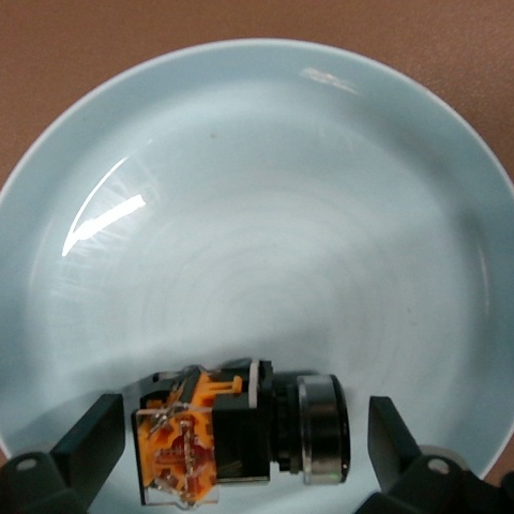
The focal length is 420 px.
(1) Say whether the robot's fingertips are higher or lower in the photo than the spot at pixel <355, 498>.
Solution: In the photo, the robot's fingertips appear higher than the spot at pixel <355, 498>.
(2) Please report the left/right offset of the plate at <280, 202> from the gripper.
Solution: Just about 13 millimeters to the right.
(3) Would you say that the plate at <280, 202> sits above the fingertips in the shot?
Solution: Yes.
